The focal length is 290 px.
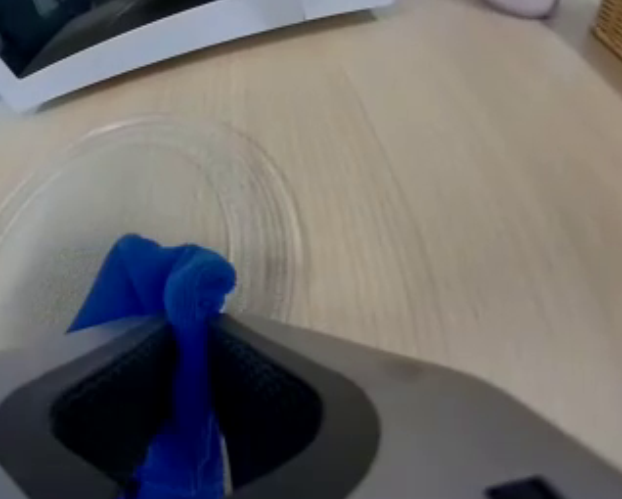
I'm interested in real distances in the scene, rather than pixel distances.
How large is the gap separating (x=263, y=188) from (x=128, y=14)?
201 mm

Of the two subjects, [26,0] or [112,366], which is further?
[26,0]

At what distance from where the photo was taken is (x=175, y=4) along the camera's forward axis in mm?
172

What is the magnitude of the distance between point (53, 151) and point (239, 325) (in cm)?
25.4

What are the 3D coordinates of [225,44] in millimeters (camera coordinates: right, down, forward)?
(-70, -199, 238)

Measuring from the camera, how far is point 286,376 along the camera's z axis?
8.0 cm

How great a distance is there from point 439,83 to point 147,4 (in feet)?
0.773

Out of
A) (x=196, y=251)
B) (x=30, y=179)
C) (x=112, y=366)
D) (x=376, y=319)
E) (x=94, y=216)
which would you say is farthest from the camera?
(x=30, y=179)

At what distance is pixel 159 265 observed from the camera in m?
0.106

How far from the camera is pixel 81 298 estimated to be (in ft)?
0.445

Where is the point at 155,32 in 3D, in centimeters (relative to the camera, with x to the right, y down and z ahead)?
(-12.3, -18.8, 18.8)

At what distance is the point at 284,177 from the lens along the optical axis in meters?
0.165

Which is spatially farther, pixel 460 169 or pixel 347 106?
pixel 347 106

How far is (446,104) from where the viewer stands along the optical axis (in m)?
0.182

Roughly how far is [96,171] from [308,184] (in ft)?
0.518

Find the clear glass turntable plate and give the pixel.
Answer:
(132, 222)

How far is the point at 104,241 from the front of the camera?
0.494 feet

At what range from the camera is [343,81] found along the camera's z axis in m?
0.197
